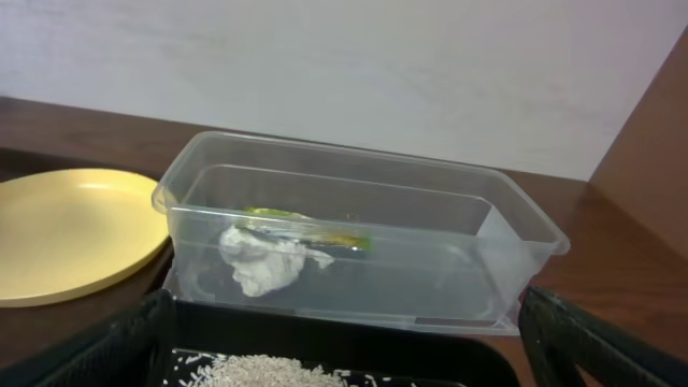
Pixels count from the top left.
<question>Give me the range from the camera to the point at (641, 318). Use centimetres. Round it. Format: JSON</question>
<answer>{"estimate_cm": 36}</answer>
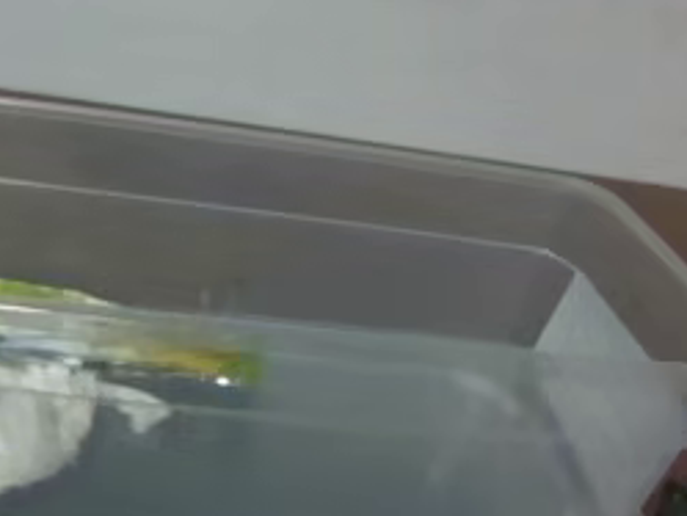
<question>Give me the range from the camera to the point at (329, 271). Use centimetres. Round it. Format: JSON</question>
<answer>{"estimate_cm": 39}</answer>
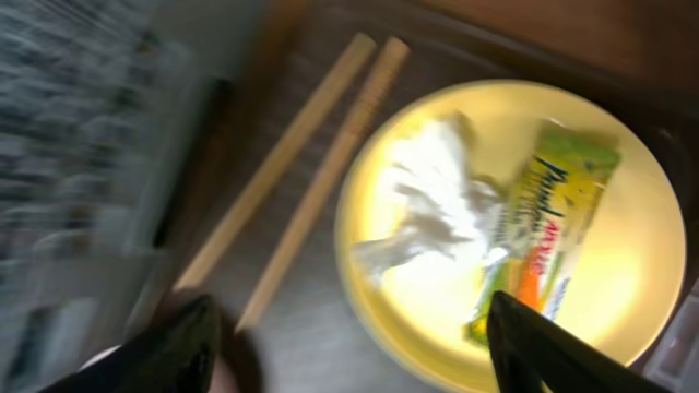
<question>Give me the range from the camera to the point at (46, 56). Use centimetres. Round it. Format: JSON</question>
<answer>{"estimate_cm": 18}</answer>
